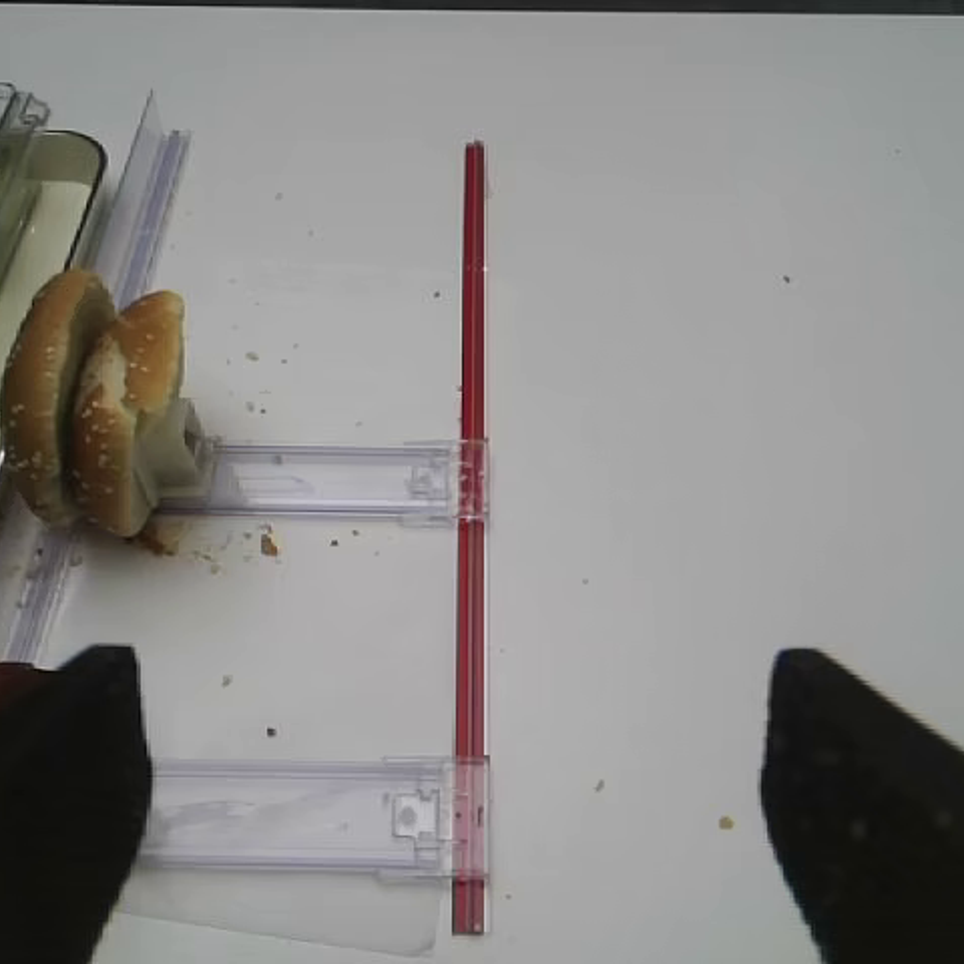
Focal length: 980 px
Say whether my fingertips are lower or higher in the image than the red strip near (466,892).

Higher.

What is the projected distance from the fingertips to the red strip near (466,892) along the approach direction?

5.3in forward.

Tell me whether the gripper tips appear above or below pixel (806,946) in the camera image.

Above.

